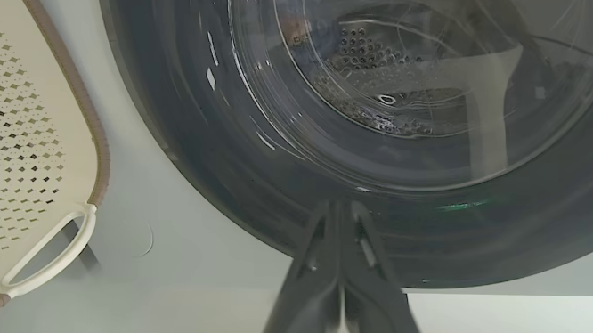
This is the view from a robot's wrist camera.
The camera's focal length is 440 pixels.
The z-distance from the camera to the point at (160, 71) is 35.9 cm.
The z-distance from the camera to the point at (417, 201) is 38.2 cm.
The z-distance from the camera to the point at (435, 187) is 38.3 cm.
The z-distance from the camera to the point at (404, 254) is 39.0 cm.
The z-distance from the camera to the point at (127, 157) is 46.3 cm.
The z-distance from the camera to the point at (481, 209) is 36.3 cm.
